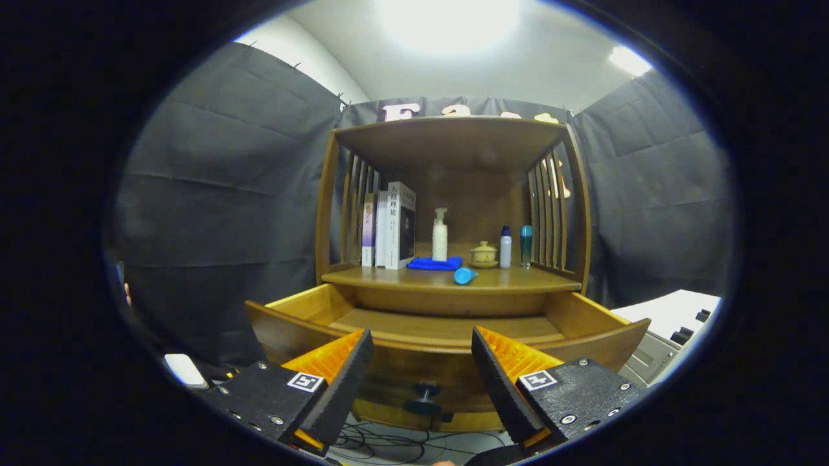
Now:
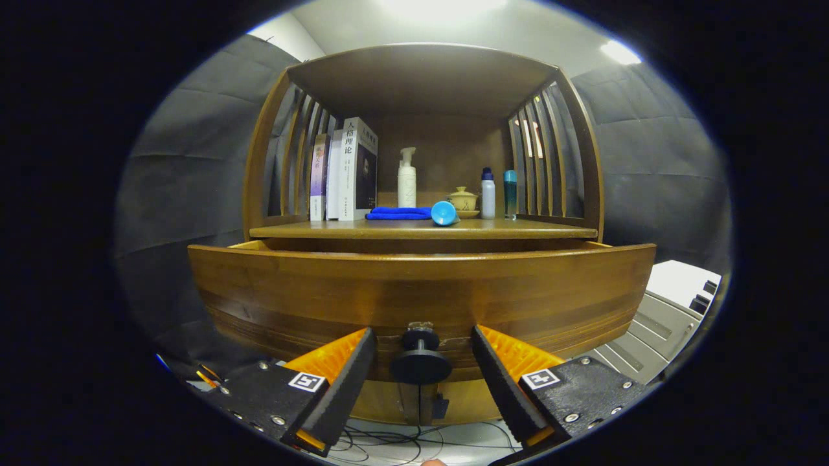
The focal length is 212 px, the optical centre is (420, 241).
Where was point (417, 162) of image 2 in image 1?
[449, 217]
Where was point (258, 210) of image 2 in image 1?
[326, 259]
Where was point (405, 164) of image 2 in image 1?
[439, 223]
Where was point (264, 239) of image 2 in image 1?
[329, 283]
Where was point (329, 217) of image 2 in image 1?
[377, 265]
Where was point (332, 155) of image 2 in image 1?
[379, 213]
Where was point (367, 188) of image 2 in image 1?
[408, 240]
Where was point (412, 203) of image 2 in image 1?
[443, 256]
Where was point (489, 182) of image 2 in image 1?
[507, 238]
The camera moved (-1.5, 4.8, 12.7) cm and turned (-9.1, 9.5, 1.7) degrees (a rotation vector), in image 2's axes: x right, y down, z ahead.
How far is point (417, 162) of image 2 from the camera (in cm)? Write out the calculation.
Same point in image 1: (449, 217)
Lens distortion: too large to triangulate
Estimated depth: about 56.8 cm
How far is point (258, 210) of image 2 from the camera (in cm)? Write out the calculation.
Same point in image 1: (326, 259)
Lens distortion: too large to triangulate
Estimated depth: about 26.7 cm
